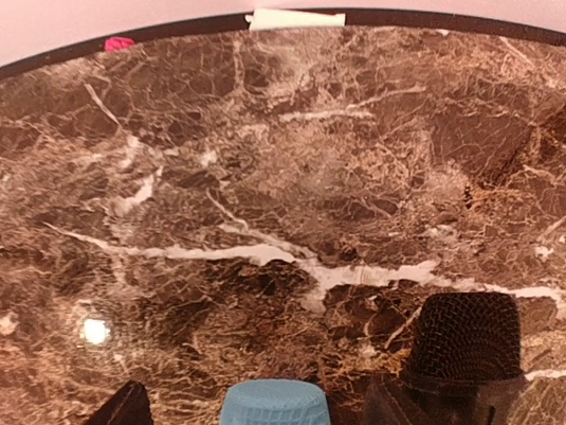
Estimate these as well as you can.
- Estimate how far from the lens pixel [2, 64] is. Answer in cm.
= 22.2
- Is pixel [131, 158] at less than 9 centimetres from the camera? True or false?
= false
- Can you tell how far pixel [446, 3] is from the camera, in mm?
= 216
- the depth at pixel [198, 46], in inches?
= 7.6
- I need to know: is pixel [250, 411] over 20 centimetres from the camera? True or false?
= false
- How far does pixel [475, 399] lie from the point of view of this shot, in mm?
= 96
